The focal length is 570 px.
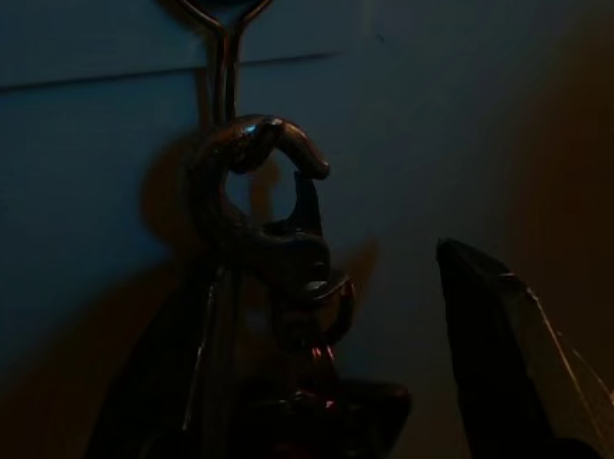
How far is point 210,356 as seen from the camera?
0.079 m

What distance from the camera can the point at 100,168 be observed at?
9.5 centimetres

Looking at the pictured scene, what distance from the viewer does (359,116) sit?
11.1cm

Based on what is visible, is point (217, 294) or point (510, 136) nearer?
point (217, 294)

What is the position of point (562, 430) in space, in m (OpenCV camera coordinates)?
(0.030, 0.024, 0.069)

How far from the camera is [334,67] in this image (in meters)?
0.104

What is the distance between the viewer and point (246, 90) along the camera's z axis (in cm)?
9.9

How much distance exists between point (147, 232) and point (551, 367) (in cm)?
7.0

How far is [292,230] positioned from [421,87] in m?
0.041

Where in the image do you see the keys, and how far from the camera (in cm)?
(292, 442), 11.2 cm

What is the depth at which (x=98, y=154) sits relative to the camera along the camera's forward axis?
9.4cm

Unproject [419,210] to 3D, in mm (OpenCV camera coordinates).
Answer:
(25, -4, 128)

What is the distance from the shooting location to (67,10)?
80mm

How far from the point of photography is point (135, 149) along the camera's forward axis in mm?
96

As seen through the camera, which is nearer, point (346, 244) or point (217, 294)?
point (217, 294)

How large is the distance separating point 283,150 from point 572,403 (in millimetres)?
53

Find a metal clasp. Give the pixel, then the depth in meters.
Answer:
[264, 209], 0.113 meters
